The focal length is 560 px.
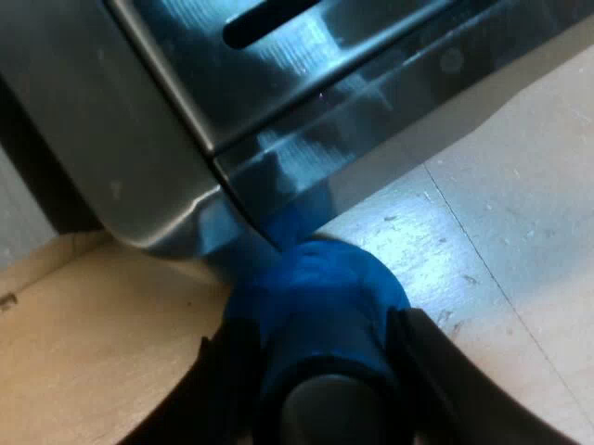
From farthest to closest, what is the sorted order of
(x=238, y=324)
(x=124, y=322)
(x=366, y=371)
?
(x=124, y=322) > (x=238, y=324) > (x=366, y=371)

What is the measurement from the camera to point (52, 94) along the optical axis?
0.097 m

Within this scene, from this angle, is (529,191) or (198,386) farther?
(529,191)

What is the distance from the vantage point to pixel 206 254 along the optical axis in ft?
0.329

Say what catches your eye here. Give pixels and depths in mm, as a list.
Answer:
- wooden table (83,352): 150 mm
- blue tamper (320,306): 115 mm

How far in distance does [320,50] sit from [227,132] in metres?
0.021

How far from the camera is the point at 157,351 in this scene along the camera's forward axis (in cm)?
15.2

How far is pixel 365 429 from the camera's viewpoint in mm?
81

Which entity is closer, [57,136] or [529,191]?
[57,136]

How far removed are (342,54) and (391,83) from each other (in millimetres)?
10

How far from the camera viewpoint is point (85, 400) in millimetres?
151

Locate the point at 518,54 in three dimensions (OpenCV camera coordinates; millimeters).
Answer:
(39, -33, 103)

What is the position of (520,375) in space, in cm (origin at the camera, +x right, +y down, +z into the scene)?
(6.0, 3.9, 15.9)

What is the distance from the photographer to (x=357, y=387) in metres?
0.083

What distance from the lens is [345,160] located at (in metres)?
0.099

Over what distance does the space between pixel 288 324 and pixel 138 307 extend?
0.059 metres

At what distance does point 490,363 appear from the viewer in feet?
0.518
